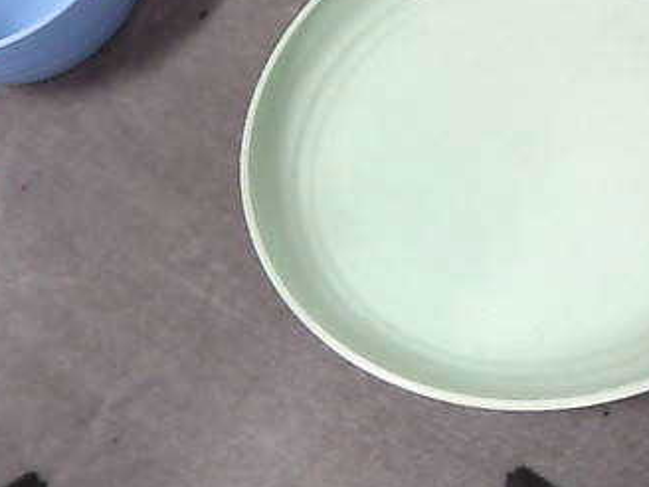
(1) Pixel (103,88) — depth?
Solution: Approx. 40.0 centimetres.
(2) Which has more distance from the camera: pixel (119,50) or pixel (394,216)?
Solution: Pixel (119,50).
(3) How far away from the viewer does pixel (230,349) sit?
Solution: Approx. 33.3 centimetres.
(4) Can you tell how far pixel (551,286) is from the camera?
Solution: Approx. 31.1 centimetres.
(5) What's the z-distance of pixel (560,214) from the camera?
Solution: Approx. 32.1 centimetres.
(6) What's the camera's distance to pixel (606,333)?
Solution: Approx. 29.8 centimetres.
(7) dist pixel (230,349) to pixel (119,50)?
Solution: Approx. 15.9 centimetres.
(8) Kindly provide the distance between pixel (606,333) and pixel (560,214).
Solution: Approx. 4.7 centimetres.
